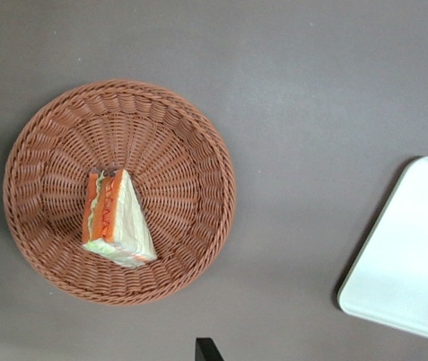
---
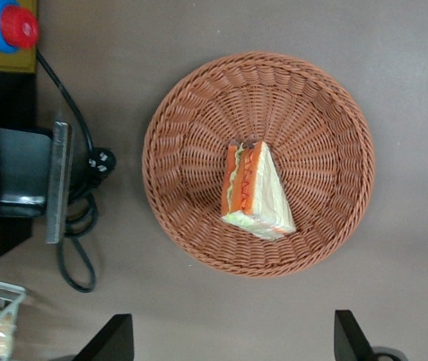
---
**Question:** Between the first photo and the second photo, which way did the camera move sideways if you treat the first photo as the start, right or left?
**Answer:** Left.

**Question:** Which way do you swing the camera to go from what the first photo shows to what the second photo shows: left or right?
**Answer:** Left.

